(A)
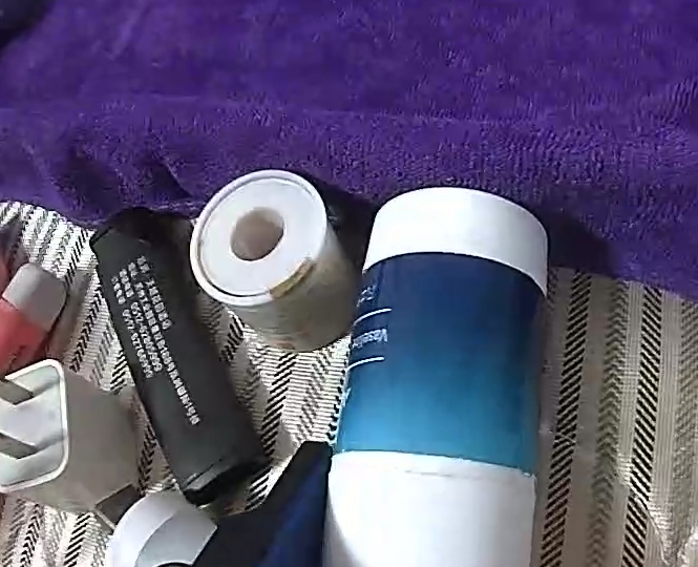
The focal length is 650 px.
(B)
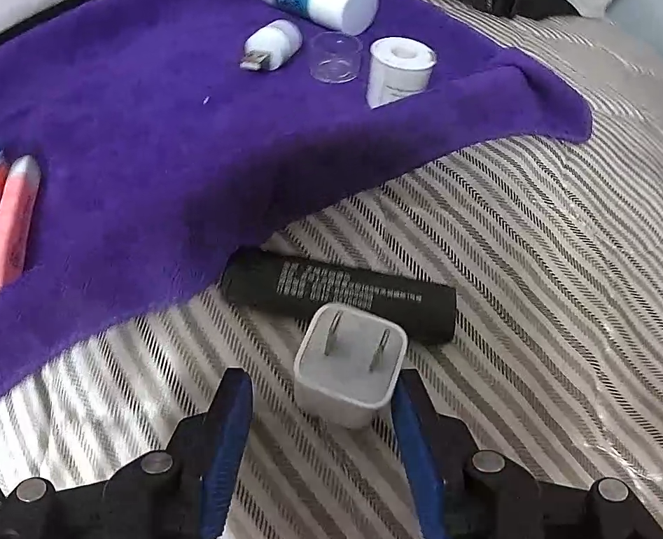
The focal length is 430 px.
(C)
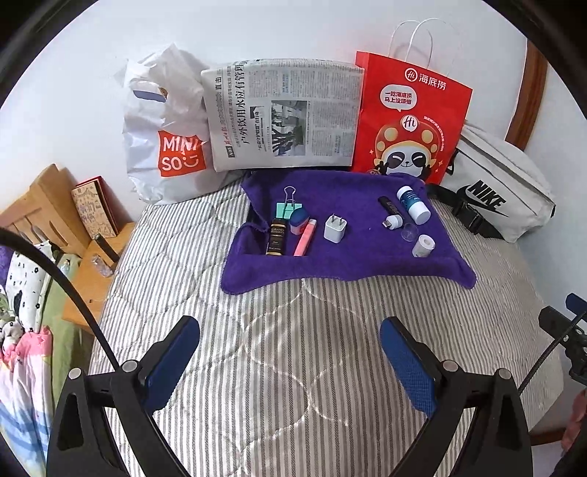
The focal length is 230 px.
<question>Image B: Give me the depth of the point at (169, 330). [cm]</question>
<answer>Roughly 14.2 cm.</answer>
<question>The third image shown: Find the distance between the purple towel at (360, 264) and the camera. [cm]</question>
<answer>It's roughly 28.2 cm from the lens.</answer>
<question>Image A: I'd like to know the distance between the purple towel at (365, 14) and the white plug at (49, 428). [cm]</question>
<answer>14.9 cm</answer>
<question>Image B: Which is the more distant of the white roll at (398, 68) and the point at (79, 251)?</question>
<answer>The farther one is the white roll at (398, 68).</answer>
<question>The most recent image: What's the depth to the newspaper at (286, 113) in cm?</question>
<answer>About 33.2 cm from the camera.</answer>
